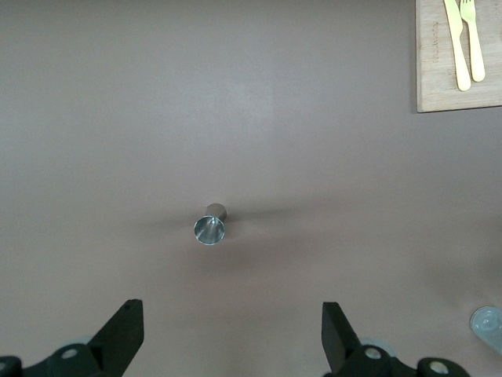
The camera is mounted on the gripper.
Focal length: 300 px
The gap between the jaw tips and the metal jigger near x=209, y=228 is about 33 centimeters.
